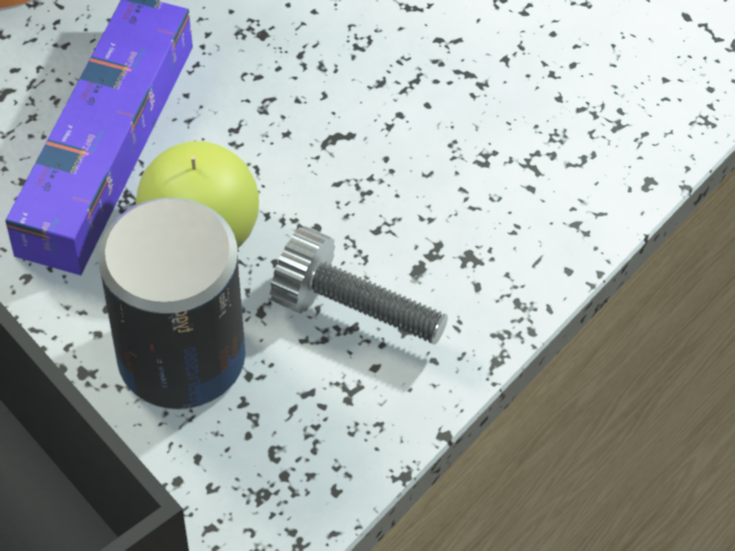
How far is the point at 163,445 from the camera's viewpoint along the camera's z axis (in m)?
1.145

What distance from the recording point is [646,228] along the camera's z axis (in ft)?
4.037

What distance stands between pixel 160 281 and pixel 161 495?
0.132m

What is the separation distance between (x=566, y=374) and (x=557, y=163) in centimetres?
81.9

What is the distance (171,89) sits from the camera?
4.213ft

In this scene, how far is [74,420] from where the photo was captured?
1.036 m

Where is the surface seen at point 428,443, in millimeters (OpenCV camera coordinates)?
(34, 94, 1148)

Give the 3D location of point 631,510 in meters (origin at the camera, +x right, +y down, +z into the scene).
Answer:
(0.255, 0.226, 1.970)

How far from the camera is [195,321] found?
1083 mm

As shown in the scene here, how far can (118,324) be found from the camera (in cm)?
110.2

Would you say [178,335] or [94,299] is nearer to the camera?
[178,335]

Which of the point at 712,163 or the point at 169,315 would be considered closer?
the point at 169,315

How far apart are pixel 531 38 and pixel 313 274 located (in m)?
0.248

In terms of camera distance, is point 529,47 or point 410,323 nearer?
point 410,323

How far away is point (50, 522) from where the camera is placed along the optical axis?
3.658 ft

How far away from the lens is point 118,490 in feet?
3.434

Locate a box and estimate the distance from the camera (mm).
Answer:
[100,135], 1218 mm

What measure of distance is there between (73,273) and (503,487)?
0.858 meters
